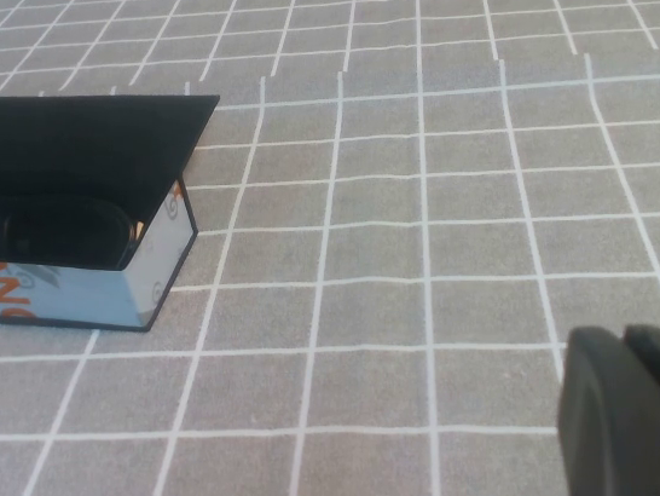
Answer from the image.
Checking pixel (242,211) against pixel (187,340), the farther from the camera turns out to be pixel (242,211).
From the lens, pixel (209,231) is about 0.374 m away.
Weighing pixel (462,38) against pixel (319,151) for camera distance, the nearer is pixel (319,151).
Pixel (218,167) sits 0.418 m from the camera.
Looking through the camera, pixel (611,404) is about 0.086 m away.
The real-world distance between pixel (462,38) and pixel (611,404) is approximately 0.450 m.
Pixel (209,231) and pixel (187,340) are 0.073 m apart.
